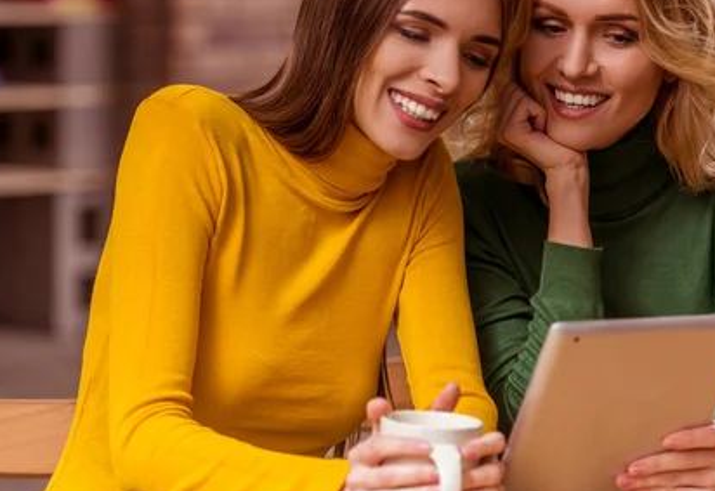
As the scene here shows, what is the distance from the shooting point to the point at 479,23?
119 inches

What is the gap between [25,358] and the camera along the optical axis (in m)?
9.56

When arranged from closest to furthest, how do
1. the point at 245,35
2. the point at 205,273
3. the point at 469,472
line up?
the point at 469,472
the point at 205,273
the point at 245,35

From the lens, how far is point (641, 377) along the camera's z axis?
259 centimetres

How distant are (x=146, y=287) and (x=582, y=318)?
1.86ft

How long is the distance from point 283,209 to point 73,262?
7.33 m

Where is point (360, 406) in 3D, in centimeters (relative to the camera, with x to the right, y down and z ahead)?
(0, 17, 317)

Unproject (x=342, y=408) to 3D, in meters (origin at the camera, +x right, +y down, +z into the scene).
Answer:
(-0.02, 0.17, 3.14)

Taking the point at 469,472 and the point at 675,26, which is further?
the point at 675,26

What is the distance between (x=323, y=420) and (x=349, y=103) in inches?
13.1

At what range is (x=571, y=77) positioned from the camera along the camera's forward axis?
3.27 metres

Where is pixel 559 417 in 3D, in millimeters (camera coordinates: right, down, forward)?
(174, 148, 2604)

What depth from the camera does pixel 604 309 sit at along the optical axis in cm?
342

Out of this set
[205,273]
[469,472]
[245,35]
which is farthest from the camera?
[245,35]

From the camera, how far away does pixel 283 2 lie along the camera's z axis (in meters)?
9.12

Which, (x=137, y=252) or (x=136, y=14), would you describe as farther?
(x=136, y=14)

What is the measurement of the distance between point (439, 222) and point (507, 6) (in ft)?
0.81

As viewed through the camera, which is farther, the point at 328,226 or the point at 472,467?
the point at 328,226

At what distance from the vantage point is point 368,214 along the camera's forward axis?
3159 millimetres

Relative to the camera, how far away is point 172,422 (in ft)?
9.08

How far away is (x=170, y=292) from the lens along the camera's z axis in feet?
9.31

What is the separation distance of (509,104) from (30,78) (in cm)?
697

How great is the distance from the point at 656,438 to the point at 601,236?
75cm
